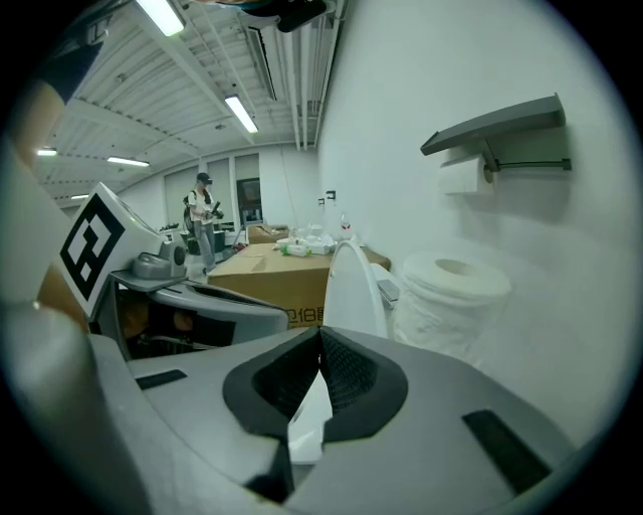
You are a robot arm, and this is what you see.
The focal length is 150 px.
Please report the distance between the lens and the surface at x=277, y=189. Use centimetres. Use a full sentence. The surface at x=277, y=189 sits 360 centimeters from the camera.
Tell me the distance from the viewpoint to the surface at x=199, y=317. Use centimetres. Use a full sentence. The distance between the lens and the surface at x=199, y=317 is 8 centimeters.
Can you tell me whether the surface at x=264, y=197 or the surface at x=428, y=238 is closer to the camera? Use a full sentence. Depth-wise, of the surface at x=264, y=197 and the surface at x=428, y=238, the nearer is the surface at x=428, y=238.
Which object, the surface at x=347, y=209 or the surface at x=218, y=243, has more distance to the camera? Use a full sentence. Of the surface at x=347, y=209 and the surface at x=218, y=243, the camera is farther from the surface at x=218, y=243.
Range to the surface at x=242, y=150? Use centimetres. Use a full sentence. The depth of the surface at x=242, y=150 is 328 centimeters.
